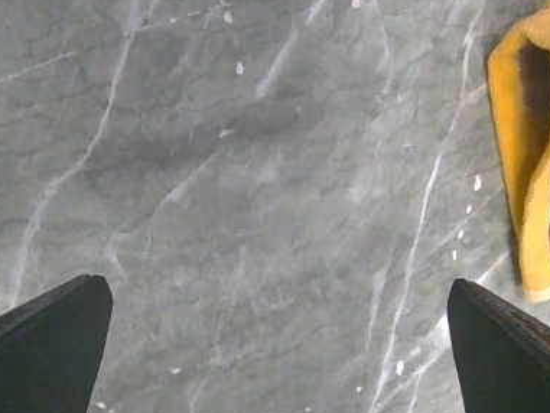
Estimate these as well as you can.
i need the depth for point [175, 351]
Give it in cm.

That's 21.6 centimetres.

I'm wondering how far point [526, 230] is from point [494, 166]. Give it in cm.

My estimate is 2.9 centimetres.

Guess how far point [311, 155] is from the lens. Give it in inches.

8.5 inches.

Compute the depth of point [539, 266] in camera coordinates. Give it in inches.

Point [539, 266] sits about 10.1 inches away.

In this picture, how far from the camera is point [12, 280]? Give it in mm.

The depth is 189 millimetres.

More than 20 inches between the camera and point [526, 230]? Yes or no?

No.

